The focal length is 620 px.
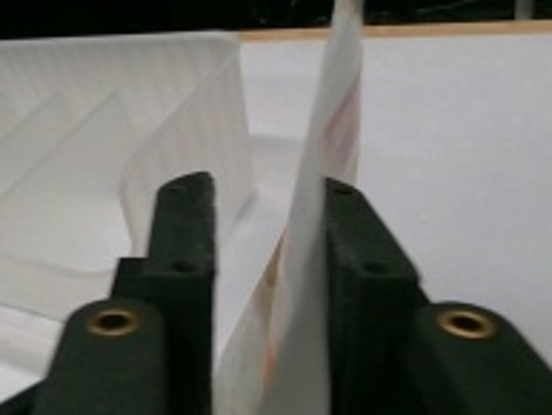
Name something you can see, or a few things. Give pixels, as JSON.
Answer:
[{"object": "pouch", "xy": [330, 147]}]

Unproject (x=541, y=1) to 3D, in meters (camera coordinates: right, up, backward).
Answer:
(0.762, 0.597, -1.896)

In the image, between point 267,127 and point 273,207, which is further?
point 267,127

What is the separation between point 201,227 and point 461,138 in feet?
0.995

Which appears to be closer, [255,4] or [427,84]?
[427,84]

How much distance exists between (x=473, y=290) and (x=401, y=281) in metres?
0.218

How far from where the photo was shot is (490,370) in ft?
0.211

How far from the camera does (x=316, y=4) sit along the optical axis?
2.035 meters

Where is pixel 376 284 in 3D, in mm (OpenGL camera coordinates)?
(12, -9, -77)

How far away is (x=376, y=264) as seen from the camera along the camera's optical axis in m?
0.080

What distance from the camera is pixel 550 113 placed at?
37.0 cm

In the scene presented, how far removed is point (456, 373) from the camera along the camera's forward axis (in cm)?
6.4

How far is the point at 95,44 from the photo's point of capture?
35.7 cm

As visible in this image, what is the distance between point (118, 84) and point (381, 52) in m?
0.200

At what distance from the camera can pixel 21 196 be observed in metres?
0.305

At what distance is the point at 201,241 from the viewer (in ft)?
0.280

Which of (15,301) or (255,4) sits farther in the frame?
(255,4)

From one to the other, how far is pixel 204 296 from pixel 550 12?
2.000 metres
